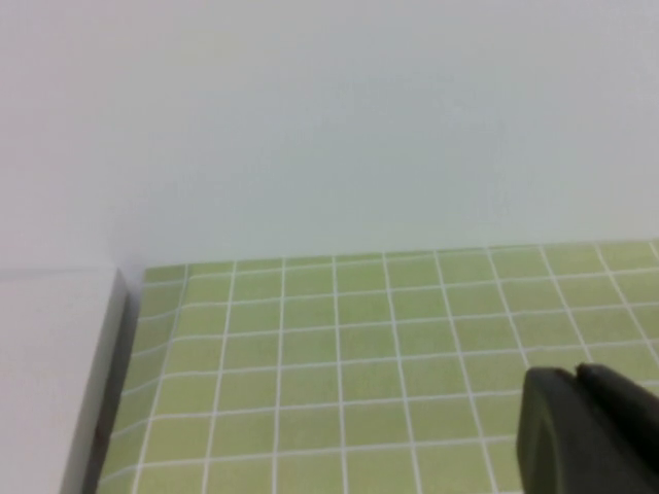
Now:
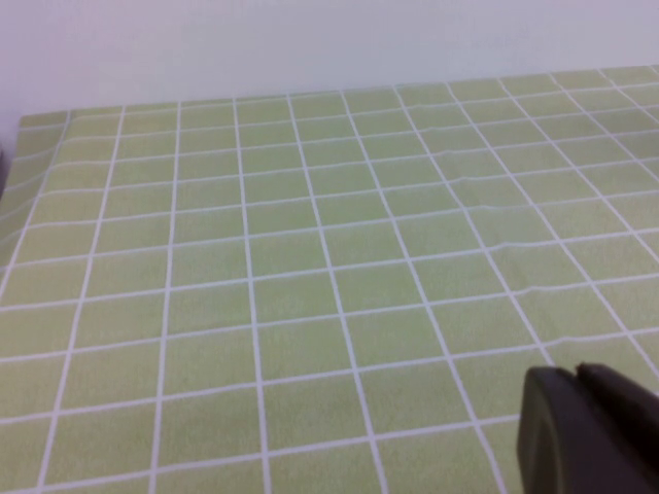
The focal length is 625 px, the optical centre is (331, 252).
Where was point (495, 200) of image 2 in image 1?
hidden
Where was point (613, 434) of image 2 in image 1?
on the gripper
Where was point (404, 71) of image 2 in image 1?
[498, 229]
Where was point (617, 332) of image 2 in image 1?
out of view
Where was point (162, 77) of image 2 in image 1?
[269, 237]
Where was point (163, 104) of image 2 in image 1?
[269, 258]
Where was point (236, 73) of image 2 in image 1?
[336, 233]
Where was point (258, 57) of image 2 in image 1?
[357, 220]
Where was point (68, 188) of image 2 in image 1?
[186, 367]
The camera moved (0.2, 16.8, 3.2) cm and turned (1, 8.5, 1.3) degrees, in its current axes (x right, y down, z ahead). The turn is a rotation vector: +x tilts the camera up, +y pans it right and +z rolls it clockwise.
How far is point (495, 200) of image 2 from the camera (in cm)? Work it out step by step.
Match in image 1: hidden, so can't triangulate
Estimated depth ≈ 47.1 cm
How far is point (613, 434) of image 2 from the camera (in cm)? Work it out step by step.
Match in image 1: it moves with the camera, so can't triangulate
Estimated depth ≈ 8.7 cm
